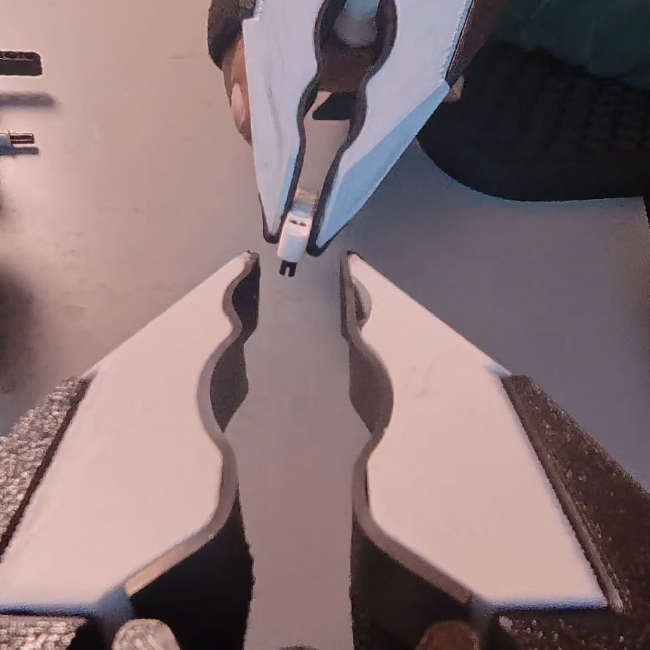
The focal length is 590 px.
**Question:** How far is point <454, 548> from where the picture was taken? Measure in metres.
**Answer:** Around 0.070 metres

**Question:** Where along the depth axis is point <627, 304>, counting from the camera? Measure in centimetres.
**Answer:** Around 28.1 centimetres

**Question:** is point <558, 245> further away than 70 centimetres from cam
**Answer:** No

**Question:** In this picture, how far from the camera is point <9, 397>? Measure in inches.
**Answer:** Around 7.3 inches

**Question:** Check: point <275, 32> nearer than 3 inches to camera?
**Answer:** No

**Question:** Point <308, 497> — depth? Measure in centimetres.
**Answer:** Around 19.2 centimetres

